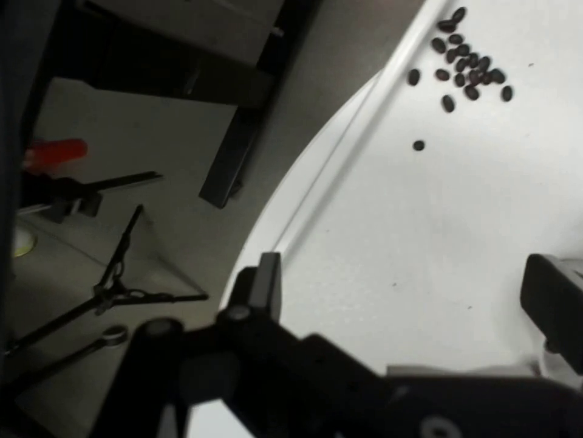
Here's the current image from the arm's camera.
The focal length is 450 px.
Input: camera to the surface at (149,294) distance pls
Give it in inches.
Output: Around 49.3 in.
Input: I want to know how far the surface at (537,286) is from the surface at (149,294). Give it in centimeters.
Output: Around 121.9 cm.
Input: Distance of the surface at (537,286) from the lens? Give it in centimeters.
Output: Around 14.6 cm.
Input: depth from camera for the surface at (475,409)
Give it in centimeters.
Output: Around 8.6 cm.
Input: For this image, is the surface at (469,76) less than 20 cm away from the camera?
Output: No.
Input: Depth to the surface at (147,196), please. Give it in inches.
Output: Around 52.5 in.
